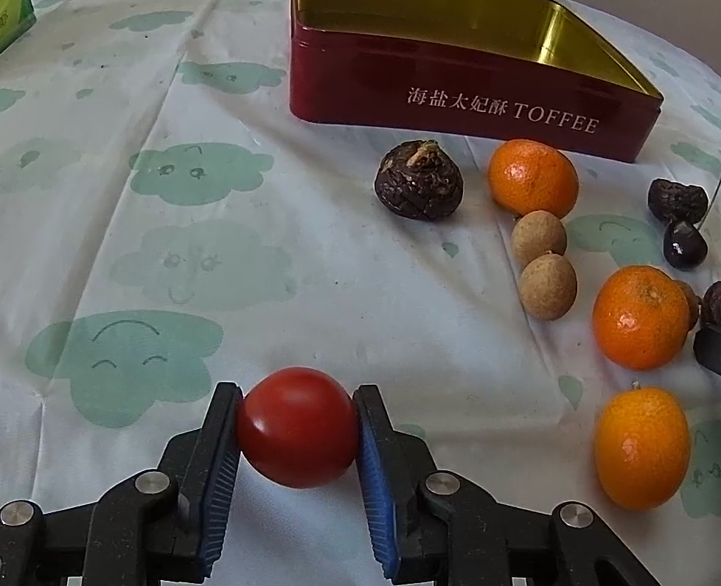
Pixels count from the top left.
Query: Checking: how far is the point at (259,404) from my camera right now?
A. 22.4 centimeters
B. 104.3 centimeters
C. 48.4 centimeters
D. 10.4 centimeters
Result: D. 10.4 centimeters
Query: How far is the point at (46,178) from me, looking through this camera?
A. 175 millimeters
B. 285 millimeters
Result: A. 175 millimeters
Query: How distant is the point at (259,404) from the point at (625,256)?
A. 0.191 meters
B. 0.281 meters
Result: A. 0.191 meters
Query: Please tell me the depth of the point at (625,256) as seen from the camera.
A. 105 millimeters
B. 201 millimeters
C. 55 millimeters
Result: B. 201 millimeters
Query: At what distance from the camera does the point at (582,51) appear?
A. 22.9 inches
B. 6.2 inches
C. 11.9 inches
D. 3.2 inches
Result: C. 11.9 inches
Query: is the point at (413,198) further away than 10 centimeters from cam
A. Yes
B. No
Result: A. Yes
